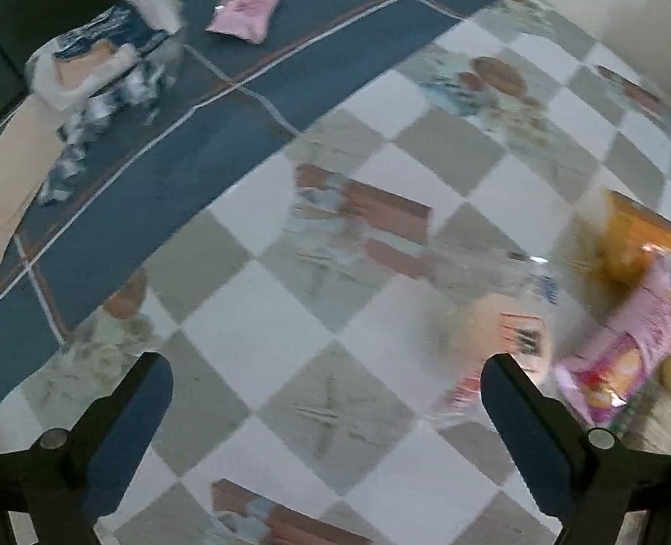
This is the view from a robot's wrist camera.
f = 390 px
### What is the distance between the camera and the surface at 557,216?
About 243 mm

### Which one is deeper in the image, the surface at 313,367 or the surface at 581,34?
The surface at 581,34

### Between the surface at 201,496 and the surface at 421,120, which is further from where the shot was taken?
The surface at 421,120

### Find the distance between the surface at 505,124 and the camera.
About 270 mm

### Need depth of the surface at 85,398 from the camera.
About 198 mm

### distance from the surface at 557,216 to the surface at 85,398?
About 335 mm

